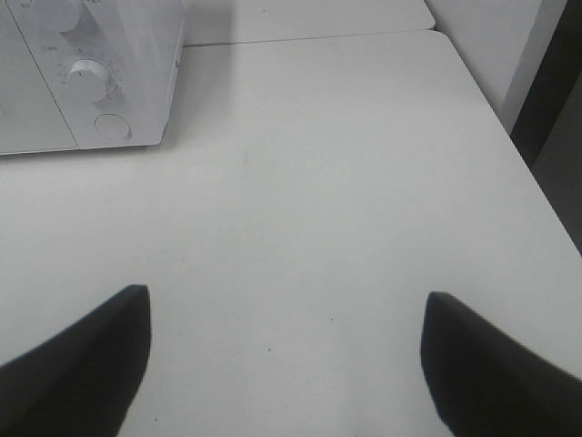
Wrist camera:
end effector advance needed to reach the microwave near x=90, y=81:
35.2 centimetres.
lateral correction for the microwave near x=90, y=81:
Left.
